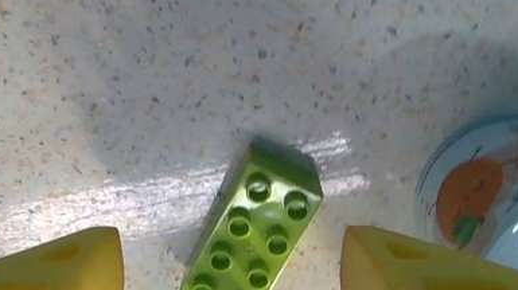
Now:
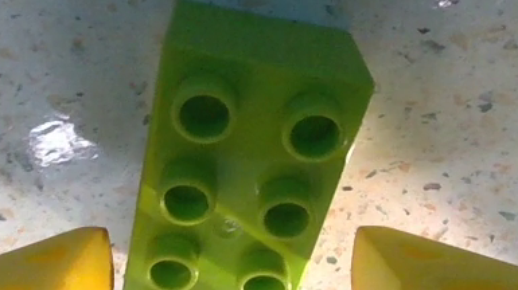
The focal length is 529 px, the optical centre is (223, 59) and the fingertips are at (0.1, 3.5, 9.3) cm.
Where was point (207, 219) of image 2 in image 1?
[242, 240]
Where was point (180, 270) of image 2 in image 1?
[225, 261]
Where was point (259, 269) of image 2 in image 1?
[258, 268]
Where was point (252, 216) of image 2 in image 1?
[261, 243]
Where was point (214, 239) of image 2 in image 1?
[241, 252]
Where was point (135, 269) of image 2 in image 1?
[204, 255]
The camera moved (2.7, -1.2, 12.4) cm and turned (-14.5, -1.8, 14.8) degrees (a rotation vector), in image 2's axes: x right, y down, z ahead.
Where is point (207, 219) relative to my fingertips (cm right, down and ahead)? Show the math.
Match in image 1: (242, 240)
Lens distortion: small
Without the rotation = (242, 240) rotated by (14.5, 1.8, -14.8) degrees = (284, 89)
Shift in y = 89 - 219 = -130 px
Pixels from centre = 89 - 59 = 30 px
Depth = (focal length * move down - pixels from centre * move ahead) / shift = (529 * (-1.2) - 30 * 12.4) / (-130) = (-634.8 - 372) / (-130) = -1006.8 / (-130) = 7.7 cm
Right of the camera = (x - centre x) * depth / focal length = (207 - 223) * 7.7 / 529 = -0.2 cm
Down from the camera = (y - centre y) * depth / focal length = (219 - 59) * 7.7 / 529 = 2.3 cm
Offset = (right, down, depth) - fingertips = (-0.2, 2.3, 7.7) - (0.1, 3.5, 9.3) = (-0.3, -1.2, -1.6) cm
Would the fingertips close on that exact spot? maybe
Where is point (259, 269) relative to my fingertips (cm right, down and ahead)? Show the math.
Match in image 1: (258, 268)
Lens distortion: small
Without the rotation = (258, 268) rotated by (14.5, 1.8, -14.8) degrees = (305, 110)
Shift in y = 110 - 269 = -159 px
Pixels from centre = 110 - 59 = 51 px
Depth = (focal length * move down - pixels from centre * move ahead) / shift = (529 * (-1.2) - 51 * 12.4) / (-159) = (-634.8 - 632.4) / (-159) = -1267.2 / (-159) = 8.0 cm
Right of the camera = (x - centre x) * depth / focal length = (259 - 223) * 8.0 / 529 = 0.5 cm
Down from the camera = (y - centre y) * depth / focal length = (269 - 59) * 8.0 / 529 = 3.2 cm
Offset = (right, down, depth) - fingertips = (0.5, 3.2, 8.0) - (0.1, 3.5, 9.3) = (0.4, -0.3, -1.3) cm
Would the fingertips close on that exact spot? yes
